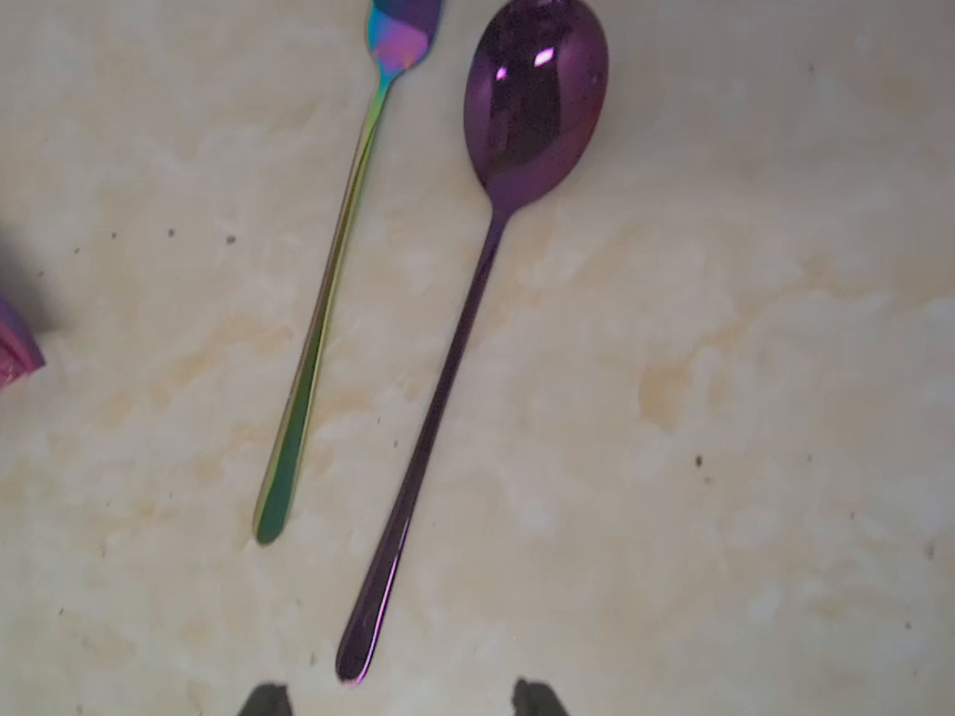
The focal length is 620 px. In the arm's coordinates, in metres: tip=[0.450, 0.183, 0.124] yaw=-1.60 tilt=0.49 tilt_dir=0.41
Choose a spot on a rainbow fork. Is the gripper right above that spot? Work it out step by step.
Rainbow fork: at (366, 164)
Spot straight below the gripper: (504, 481)
Offset right in the image ≈ -0.046 m
Offset up in the image ≈ 0.096 m
Image right, in the arm's axes = (cos(yaw), sin(yaw)) = (cos(-1.60), sin(-1.60)) = (-0.029, -1.000)
Image up, in the arm's axes = (-sin(yaw), cos(yaw)) = (1.000, -0.029)
Move = offset right · image right + offset up · image up = -0.046 · (-0.029, -1.000) + 0.096 · (1.000, -0.029) = (0.097, 0.043) m
Goal = tip + move = (0.450, 0.183) + (0.097, 0.043) = (0.547, 0.226) m
Length of the move = √(0.097² + 0.043²) = 0.106 m
Lined up (within 0.02 m)? 0.106 ≥ 0.02, so no
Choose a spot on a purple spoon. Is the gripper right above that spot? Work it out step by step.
Purple spoon: at (534, 87)
Spot straight below the gripper: (504, 481)
Offset right in the image ≈ 0.009 m
Offset up in the image ≈ 0.109 m
Image right, in the arm's axes = (cos(yaw), sin(yaw)) = (cos(-1.60), sin(-1.60)) = (-0.029, -1.000)
Image up, in the arm's axes = (-sin(yaw), cos(yaw)) = (1.000, -0.029)
Move = offset right · image right + offset up · image up = 0.009 · (-0.029, -1.000) + 0.109 · (1.000, -0.029) = (0.109, -0.012) m
Goal = tip + move = (0.450, 0.183) + (0.109, -0.012) = (0.559, 0.171) m
Length of the move = √(0.109² + (-0.012)²) = 0.110 m
Lined up (within 0.02 m)? 0.110 ≥ 0.02, so no
